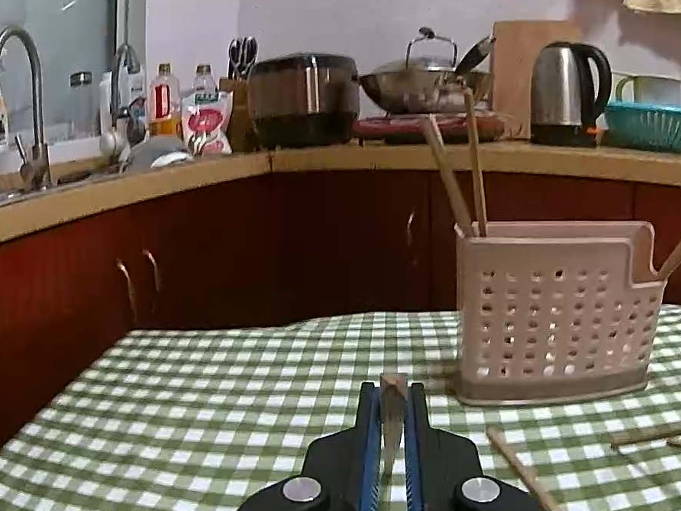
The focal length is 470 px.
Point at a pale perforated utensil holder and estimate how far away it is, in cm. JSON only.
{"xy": [560, 301], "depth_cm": 35.4}
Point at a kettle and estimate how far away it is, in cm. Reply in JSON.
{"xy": [565, 105], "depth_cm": 87.7}
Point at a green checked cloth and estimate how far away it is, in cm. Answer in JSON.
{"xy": [174, 397], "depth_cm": 40.5}
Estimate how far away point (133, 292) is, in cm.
63.6
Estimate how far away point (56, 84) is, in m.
1.038
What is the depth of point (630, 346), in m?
0.375
